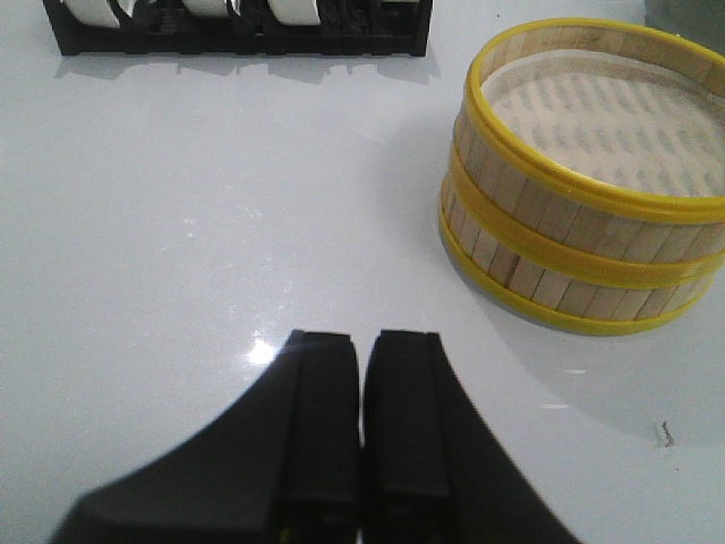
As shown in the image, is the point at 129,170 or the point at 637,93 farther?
the point at 129,170

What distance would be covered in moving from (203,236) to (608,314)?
11.89 inches

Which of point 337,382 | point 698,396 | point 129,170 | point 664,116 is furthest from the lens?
point 129,170

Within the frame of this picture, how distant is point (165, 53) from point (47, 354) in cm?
37.6

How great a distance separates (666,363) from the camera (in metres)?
0.382

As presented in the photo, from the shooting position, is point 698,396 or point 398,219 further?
point 398,219

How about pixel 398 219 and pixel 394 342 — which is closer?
pixel 394 342

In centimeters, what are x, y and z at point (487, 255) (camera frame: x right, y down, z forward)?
(8.9, 0.6, 39.8)

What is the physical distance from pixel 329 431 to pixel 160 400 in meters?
0.294

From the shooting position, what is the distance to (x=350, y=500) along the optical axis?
69 mm

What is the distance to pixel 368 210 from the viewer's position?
467 millimetres

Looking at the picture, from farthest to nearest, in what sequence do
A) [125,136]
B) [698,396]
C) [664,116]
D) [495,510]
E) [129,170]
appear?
1. [125,136]
2. [129,170]
3. [664,116]
4. [698,396]
5. [495,510]

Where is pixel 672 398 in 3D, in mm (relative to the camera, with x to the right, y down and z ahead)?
(201, 98, 364)

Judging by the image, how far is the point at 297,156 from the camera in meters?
0.509

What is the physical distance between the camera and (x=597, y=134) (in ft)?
1.327

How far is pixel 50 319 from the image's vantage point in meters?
0.377

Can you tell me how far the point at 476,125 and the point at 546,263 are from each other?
0.101 m

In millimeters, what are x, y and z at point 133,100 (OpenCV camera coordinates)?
(-227, -144, 552)

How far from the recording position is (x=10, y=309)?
38.0 centimetres

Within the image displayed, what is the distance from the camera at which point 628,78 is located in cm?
45.6

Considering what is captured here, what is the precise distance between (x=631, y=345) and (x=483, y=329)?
0.103 metres

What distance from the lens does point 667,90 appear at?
44.7cm

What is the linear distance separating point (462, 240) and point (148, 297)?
0.231 m
